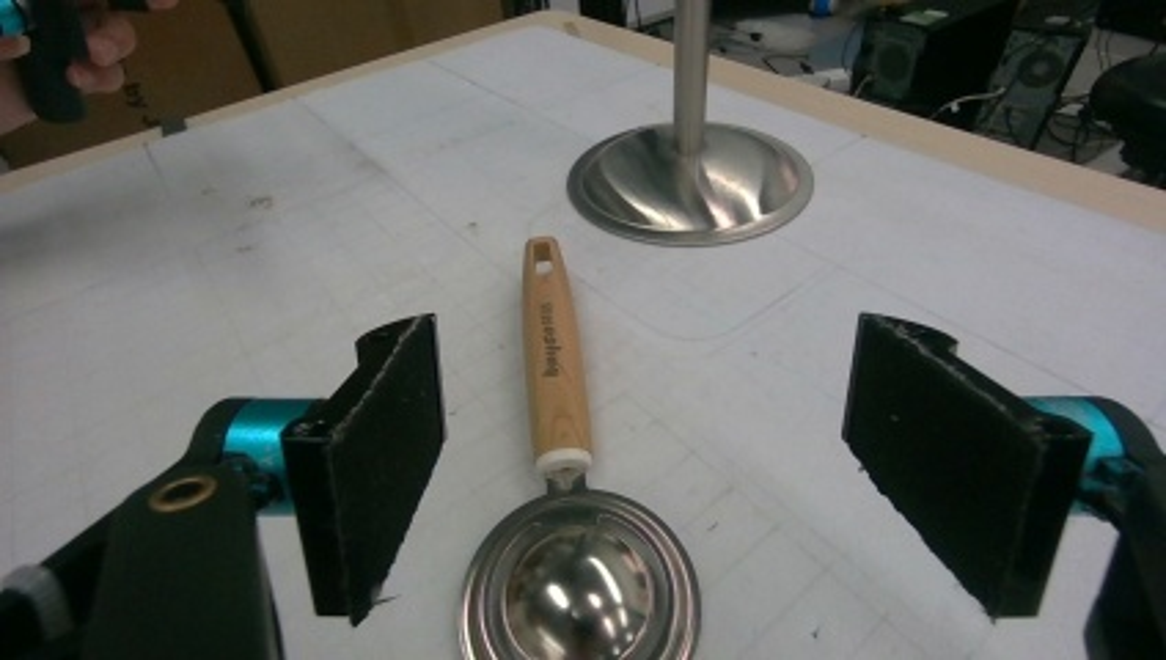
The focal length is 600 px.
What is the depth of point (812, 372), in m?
0.242
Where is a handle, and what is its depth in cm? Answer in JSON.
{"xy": [556, 386], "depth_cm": 22.0}
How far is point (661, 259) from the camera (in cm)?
30.8
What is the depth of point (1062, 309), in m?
0.257
